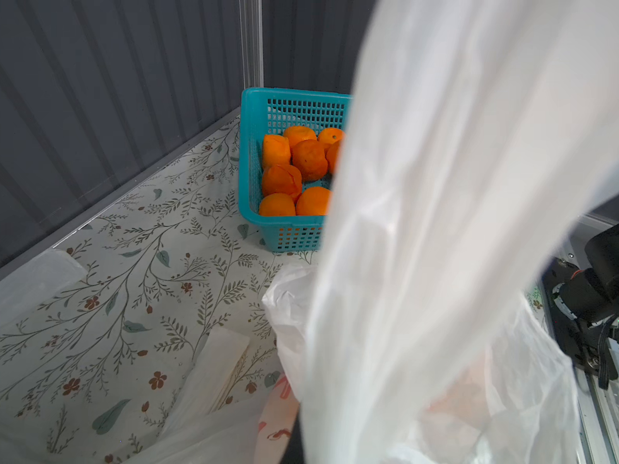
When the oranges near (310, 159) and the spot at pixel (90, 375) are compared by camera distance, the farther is the oranges near (310, 159).
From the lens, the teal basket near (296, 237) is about 37.0 centimeters away.
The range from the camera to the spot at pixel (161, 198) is 45.5 centimeters.
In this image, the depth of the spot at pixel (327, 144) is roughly 53.2 centimeters.
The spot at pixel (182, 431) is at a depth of 25.4 centimeters.
